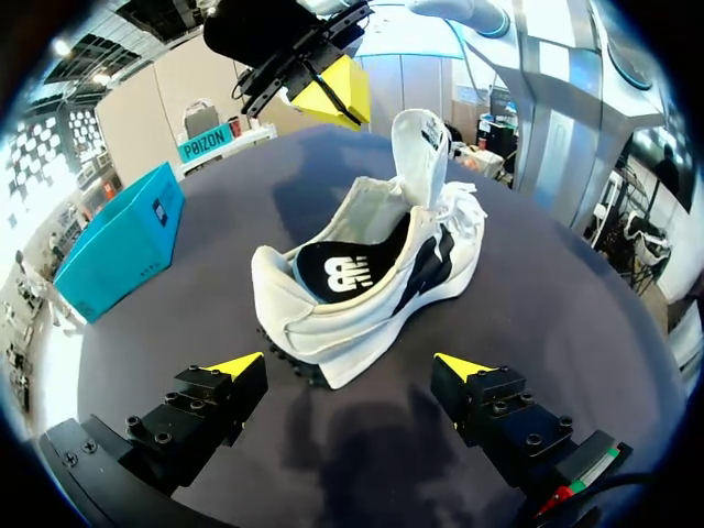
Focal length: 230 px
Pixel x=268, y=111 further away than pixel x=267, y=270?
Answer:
yes
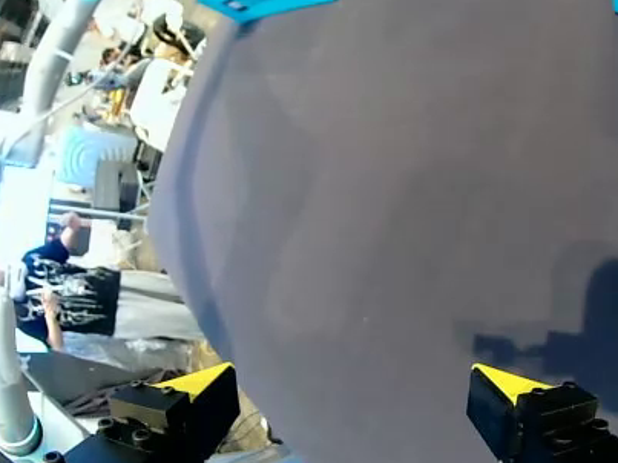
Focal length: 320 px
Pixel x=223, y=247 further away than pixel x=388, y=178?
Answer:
yes
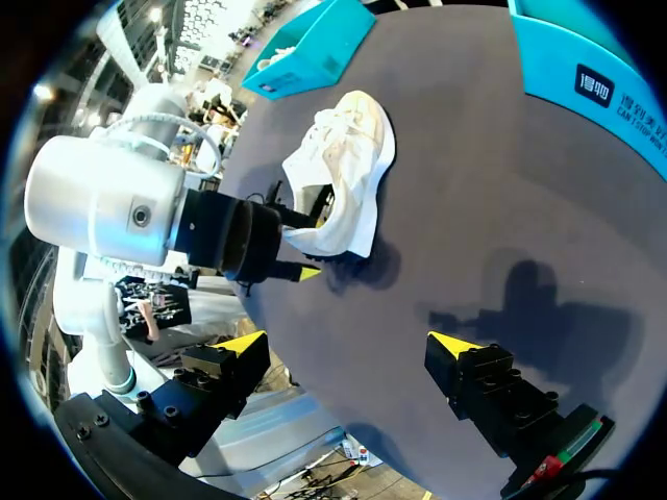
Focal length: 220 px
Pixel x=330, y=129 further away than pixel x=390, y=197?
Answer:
no
